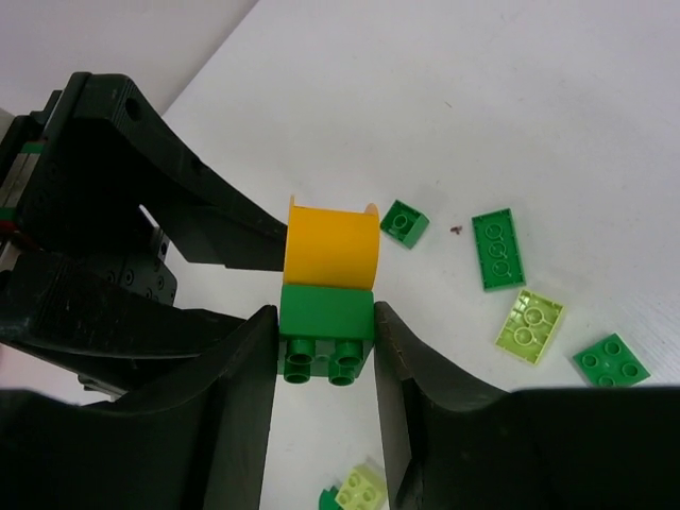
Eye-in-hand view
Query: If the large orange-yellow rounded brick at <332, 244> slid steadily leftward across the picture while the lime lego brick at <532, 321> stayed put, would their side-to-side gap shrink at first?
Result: no
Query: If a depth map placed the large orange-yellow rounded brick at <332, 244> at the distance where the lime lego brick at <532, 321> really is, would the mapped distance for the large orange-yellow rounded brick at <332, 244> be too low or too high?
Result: too high
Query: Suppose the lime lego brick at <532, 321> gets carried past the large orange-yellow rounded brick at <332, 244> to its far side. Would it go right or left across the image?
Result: left
